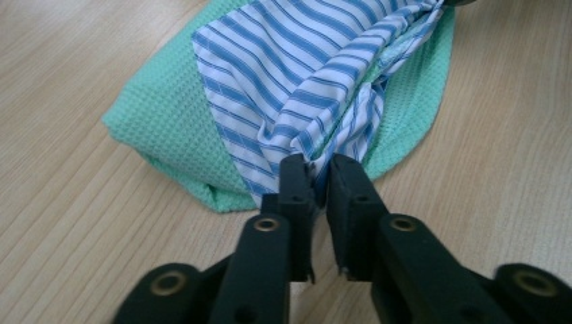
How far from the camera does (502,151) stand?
0.127 m

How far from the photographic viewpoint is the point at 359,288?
111 millimetres

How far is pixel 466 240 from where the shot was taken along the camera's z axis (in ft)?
0.373

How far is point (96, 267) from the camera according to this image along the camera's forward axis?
12.6 centimetres

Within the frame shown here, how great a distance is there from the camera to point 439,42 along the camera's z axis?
0.495 feet

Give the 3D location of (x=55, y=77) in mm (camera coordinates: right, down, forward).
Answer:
(-141, -52, 178)

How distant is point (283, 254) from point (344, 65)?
3.48 inches

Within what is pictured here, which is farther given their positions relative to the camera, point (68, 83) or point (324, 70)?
point (68, 83)

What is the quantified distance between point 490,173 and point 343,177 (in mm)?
79

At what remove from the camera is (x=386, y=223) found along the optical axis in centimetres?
7.0

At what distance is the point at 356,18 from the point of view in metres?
0.149

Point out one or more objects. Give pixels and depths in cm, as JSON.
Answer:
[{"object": "folded green waffle towel", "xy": [162, 122], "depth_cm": 11.2}]

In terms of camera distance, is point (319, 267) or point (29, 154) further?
point (29, 154)

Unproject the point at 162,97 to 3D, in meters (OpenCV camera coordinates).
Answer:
(-0.050, -0.026, 0.117)

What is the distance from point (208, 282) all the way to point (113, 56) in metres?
0.175

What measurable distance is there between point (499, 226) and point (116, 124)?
15.0 cm

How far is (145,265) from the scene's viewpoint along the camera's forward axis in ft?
0.408

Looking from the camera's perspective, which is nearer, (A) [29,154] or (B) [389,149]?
(B) [389,149]
